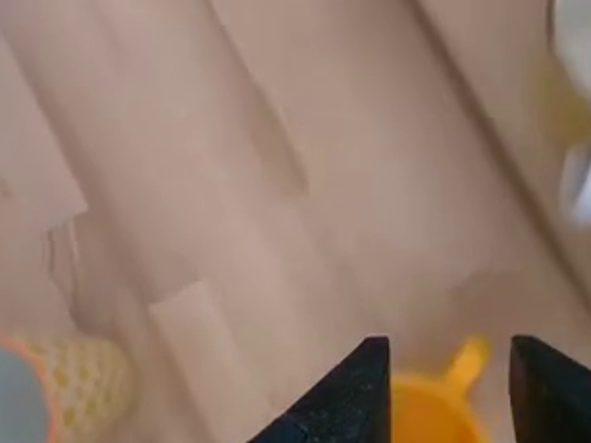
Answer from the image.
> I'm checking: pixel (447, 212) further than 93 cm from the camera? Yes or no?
no
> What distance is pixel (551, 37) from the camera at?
around 23.8 cm
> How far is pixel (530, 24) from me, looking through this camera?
around 35.0 cm
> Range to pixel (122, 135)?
around 45.0 cm
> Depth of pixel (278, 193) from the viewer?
around 42.2 cm
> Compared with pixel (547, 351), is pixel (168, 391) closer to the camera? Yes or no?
no
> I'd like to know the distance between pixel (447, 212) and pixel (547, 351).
around 30.7 cm
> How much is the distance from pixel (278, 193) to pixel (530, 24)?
around 18.8 cm
